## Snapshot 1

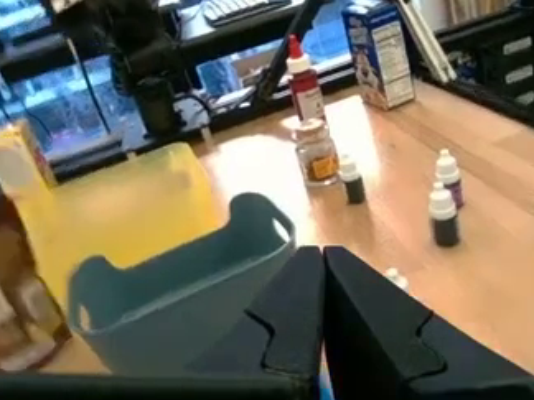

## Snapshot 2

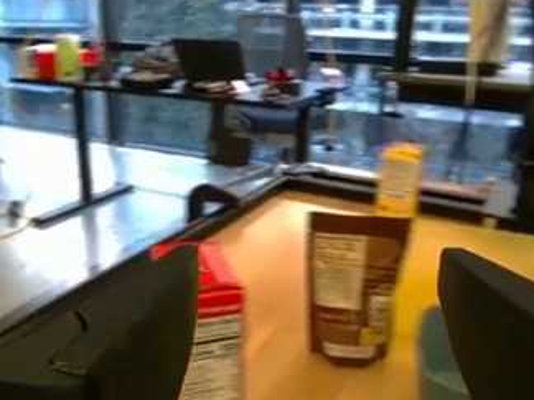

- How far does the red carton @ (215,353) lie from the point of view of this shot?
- 11.6 inches.
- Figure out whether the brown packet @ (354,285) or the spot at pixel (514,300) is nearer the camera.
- The spot at pixel (514,300).
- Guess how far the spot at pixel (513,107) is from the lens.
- 42.8 inches.
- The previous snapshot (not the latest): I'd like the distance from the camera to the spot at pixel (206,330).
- 13.5 inches.
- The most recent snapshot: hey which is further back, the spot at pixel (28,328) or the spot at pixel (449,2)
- The spot at pixel (449,2).
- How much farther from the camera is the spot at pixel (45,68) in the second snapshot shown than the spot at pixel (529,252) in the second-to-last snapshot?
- 85.7 inches.
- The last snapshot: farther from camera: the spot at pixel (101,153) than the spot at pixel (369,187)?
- Yes.
